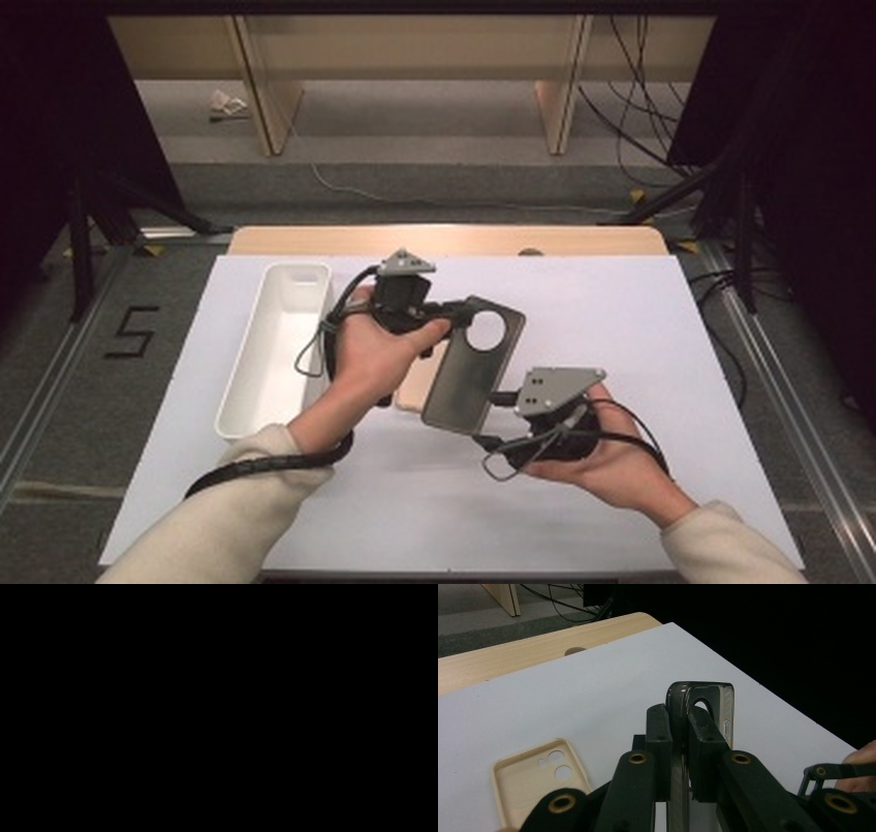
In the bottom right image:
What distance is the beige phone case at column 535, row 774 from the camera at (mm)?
239 millimeters
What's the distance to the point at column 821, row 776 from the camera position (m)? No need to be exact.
0.14 meters
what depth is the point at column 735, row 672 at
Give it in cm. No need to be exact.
46 centimeters
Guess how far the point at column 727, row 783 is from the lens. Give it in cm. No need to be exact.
7 centimeters
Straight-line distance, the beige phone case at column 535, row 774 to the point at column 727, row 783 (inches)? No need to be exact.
9 inches
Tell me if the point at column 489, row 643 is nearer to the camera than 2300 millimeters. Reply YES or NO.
YES
